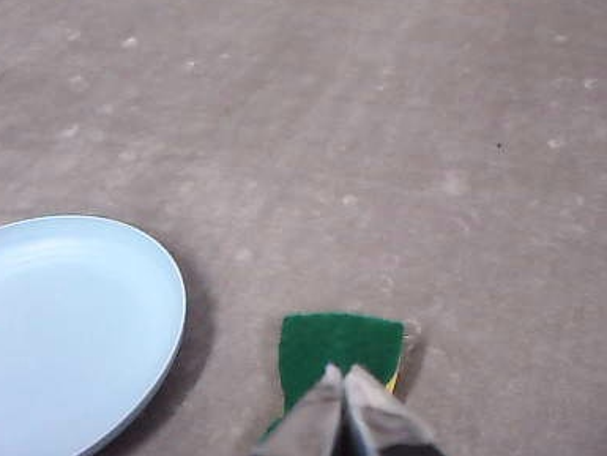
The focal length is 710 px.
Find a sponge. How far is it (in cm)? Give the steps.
Pixel: (333, 352)
Opposite edges: (278, 362), (401, 362)
Apparent size = 401 − 278 = 123 px
Physical size ≈ 6.4 cm
Distance from the camera = focal length × physical size / apparent size = 710 × 6.4 / 123 = 36.9 cm
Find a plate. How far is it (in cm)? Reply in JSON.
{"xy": [3, 352], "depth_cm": 42.1}
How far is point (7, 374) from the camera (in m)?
0.409
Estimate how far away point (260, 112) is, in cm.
58.3
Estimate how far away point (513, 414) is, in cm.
37.2
